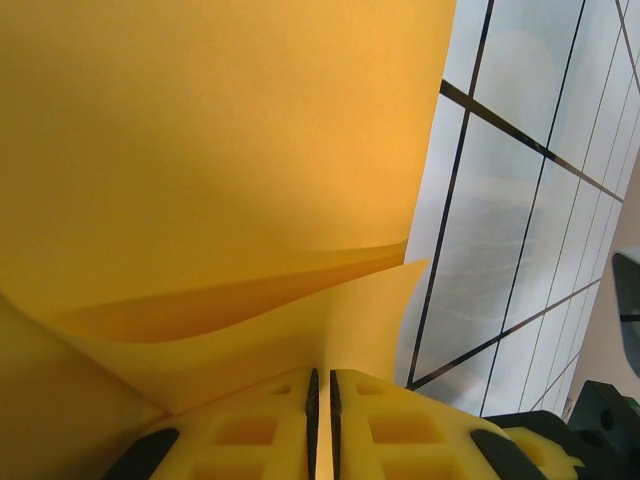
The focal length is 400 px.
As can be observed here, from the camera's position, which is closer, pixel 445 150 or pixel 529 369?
pixel 445 150

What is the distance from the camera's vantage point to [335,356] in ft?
0.33

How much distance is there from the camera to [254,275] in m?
0.08

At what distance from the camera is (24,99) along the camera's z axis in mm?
45

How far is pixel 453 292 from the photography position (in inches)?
6.00

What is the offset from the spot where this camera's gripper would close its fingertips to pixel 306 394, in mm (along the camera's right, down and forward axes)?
(-4, -4, -17)

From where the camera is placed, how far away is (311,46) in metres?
0.07

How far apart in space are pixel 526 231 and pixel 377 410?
17.1 cm

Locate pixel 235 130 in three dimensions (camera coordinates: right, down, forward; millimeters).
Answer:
(-14, -19, 66)

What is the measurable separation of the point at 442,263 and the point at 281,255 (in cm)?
7.8

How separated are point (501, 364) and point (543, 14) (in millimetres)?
182

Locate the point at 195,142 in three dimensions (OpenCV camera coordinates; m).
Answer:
(-0.019, -0.015, 0.061)

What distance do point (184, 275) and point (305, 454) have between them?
36mm

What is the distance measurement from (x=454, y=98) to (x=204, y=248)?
0.09 meters

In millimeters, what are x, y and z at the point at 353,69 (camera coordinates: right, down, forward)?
(7, -37, 83)

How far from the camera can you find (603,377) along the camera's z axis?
56.3 centimetres

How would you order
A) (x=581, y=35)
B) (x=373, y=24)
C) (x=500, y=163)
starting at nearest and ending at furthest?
(x=373, y=24)
(x=500, y=163)
(x=581, y=35)

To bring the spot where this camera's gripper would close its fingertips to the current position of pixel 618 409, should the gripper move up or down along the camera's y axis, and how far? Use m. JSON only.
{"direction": "down", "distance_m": 0.020}

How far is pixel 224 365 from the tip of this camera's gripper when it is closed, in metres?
0.03

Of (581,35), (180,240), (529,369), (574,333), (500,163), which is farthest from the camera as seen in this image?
(574,333)

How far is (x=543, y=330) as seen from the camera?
301mm

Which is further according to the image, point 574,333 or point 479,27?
point 574,333

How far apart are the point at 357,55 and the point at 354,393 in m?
0.07

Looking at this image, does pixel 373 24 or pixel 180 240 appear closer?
pixel 180 240

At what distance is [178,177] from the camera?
0.06 meters

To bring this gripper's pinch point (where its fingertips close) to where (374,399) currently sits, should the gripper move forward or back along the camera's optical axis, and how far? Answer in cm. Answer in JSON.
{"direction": "back", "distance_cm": 2.0}

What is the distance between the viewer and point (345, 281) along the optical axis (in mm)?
99
